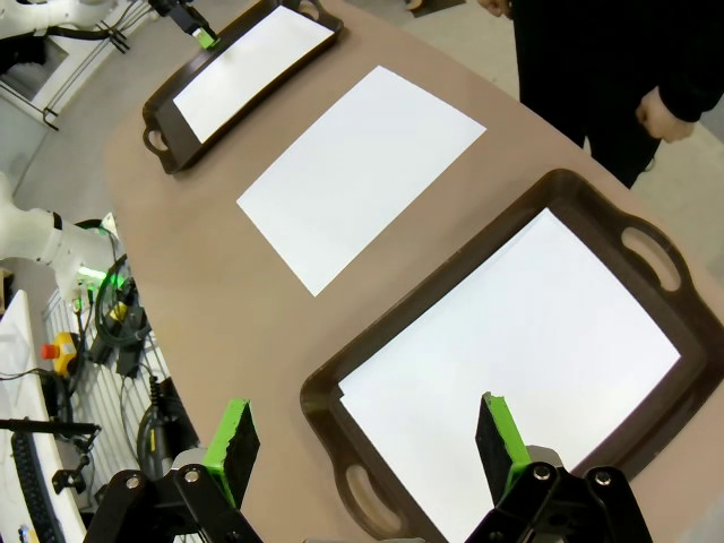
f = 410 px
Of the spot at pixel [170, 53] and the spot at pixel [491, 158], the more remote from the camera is the spot at pixel [170, 53].
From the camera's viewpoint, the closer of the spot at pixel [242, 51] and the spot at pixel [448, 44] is the spot at pixel [242, 51].
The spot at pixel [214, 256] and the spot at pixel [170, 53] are 108.7 inches apart.
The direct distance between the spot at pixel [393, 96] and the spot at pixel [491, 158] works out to 6.9 inches.
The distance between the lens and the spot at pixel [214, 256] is 21.9 inches.
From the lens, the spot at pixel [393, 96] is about 20.9 inches away.
